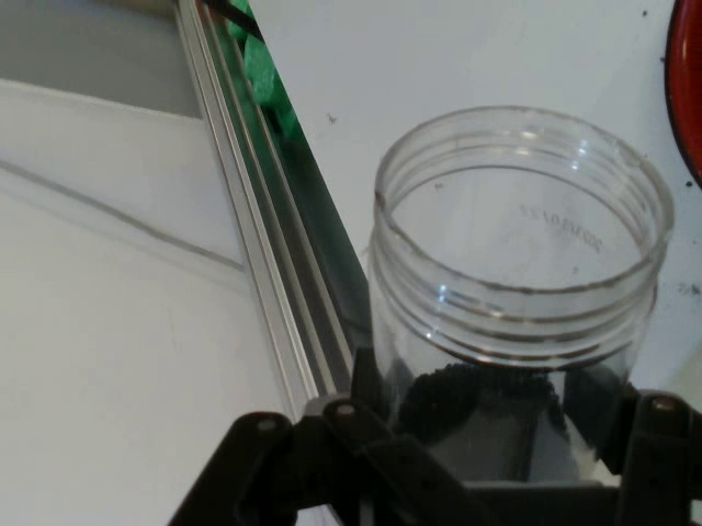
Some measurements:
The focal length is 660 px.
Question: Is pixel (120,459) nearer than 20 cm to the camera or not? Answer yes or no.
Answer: no

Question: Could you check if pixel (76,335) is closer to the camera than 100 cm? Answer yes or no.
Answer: yes

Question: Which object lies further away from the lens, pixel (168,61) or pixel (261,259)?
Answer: pixel (168,61)

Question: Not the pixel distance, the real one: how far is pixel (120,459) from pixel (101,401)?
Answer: 5.5 cm

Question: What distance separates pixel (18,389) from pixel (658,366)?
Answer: 47.9 cm

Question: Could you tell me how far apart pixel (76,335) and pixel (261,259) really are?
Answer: 18.7 cm

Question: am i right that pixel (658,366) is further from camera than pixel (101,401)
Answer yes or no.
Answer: no

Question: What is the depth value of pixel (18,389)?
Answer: 54.3 cm

